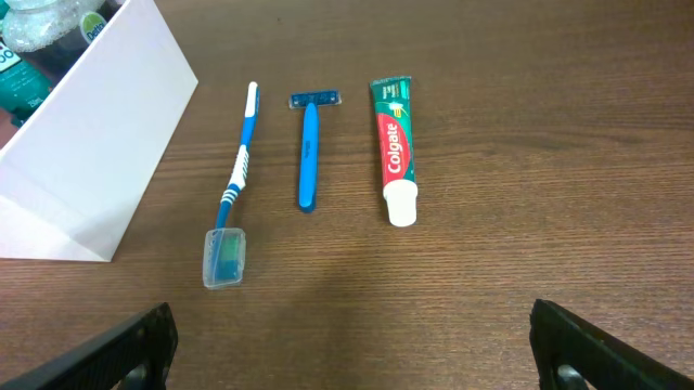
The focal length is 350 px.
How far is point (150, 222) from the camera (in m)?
0.253
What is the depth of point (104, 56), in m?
0.228
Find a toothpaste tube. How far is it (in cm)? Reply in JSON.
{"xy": [388, 90], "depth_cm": 28.2}
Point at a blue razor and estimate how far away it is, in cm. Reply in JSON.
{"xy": [307, 101], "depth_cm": 29.9}
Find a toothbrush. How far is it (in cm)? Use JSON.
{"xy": [236, 182], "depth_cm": 24.9}
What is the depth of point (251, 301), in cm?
20.9
